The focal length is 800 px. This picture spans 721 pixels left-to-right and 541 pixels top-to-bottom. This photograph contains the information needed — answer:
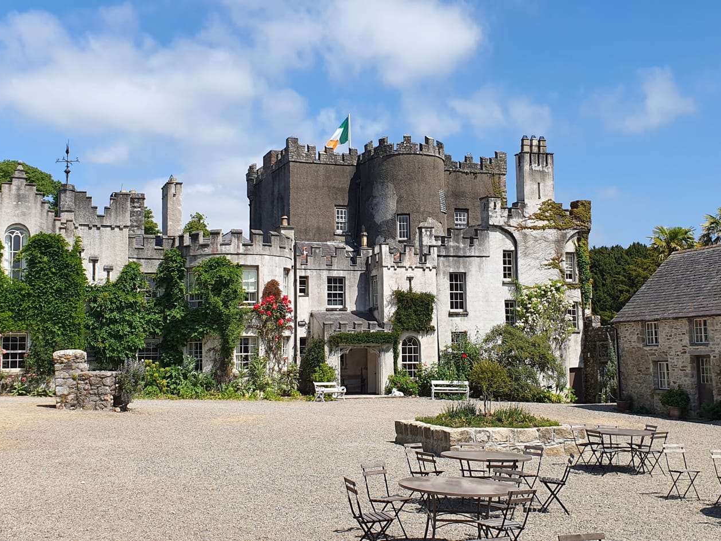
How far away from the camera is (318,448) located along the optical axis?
55.4 ft

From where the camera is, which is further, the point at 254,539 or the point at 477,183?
the point at 477,183

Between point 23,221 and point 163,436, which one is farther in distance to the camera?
point 23,221

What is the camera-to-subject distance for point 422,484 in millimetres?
9183

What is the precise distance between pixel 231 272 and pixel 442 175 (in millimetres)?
15059

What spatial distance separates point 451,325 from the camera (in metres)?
35.9

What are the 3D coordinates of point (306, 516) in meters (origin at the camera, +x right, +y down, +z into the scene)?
(-0.71, 3.23, 10.56)

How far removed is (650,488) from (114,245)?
2585 centimetres

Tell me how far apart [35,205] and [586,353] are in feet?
80.3

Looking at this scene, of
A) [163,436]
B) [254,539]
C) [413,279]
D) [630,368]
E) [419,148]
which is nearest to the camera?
[254,539]

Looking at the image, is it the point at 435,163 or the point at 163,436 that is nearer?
the point at 163,436

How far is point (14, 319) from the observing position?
30.9 meters

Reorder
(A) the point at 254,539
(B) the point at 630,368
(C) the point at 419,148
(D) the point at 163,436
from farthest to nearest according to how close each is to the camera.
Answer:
1. (C) the point at 419,148
2. (B) the point at 630,368
3. (D) the point at 163,436
4. (A) the point at 254,539

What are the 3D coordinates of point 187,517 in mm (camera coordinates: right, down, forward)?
(-2234, 3188, 10424)

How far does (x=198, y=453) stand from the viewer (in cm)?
1602

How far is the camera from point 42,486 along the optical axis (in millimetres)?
12284

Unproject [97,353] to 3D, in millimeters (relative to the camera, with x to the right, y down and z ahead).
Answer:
(-10402, 3272, 32087)

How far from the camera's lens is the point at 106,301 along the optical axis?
3185 cm

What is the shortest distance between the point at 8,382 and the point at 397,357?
15.3m

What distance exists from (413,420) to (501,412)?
6.94 feet

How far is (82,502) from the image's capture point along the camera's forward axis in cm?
1123

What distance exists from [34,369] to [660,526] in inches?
1031

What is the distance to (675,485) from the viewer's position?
12653mm
